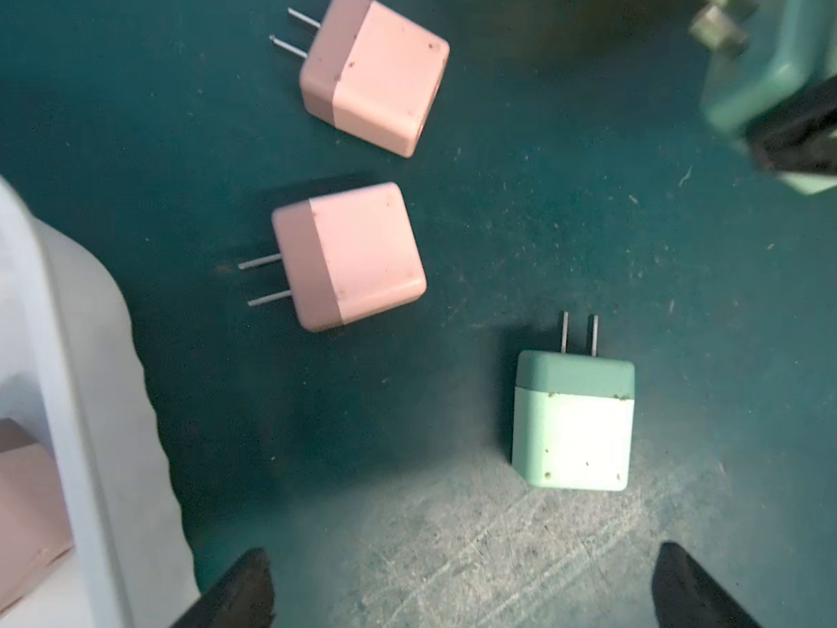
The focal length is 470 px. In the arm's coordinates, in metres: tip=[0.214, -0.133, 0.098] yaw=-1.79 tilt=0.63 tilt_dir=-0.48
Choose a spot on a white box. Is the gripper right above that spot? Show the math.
White box: at (42, 269)
Where the gripper would land: (422, 451)
Error right in the picture ≈ -0.094 m
Error up in the picture ≈ 0.054 m
Picture right, in the arm's axes = (cos(yaw), sin(yaw)) = (cos(-1.79), sin(-1.79)) = (-0.217, -0.976)
Picture up, in the arm's axes = (-sin(yaw), cos(yaw)) = (0.976, -0.217)
Move = error right × picture right + error up × picture up = -0.094 × (-0.217, -0.976) + 0.054 × (0.976, -0.217) = (0.073, 0.080) m
Target = tip + move = (0.214, -0.133) + (0.073, 0.080) = (0.287, -0.053) m
Distance to move = √(0.073² + 0.080²) = 0.108 m
Lined up (within 0.02 m)? 0.108 ≥ 0.02, so no
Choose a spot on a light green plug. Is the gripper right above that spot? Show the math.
Light green plug: at (572, 420)
Where the gripper would land: (422, 451)
Error right in the picture ≈ 0.051 m
Error up in the picture ≈ 0.012 m
Picture right, in the arm's axes = (cos(yaw), sin(yaw)) = (cos(-1.79), sin(-1.79)) = (-0.217, -0.976)
Picture up, in the arm's axes = (-sin(yaw), cos(yaw)) = (0.976, -0.217)
Move = error right × picture right + error up × picture up = 0.051 × (-0.217, -0.976) + 0.012 × (0.976, -0.217) = (0.001, -0.052) m
Target = tip + move = (0.214, -0.133) + (0.001, -0.052) = (0.215, -0.185) m
Distance to move = √(0.001² + (-0.052)²) = 0.052 m
Lined up (within 0.02 m)? 0.052 ≥ 0.02, so no
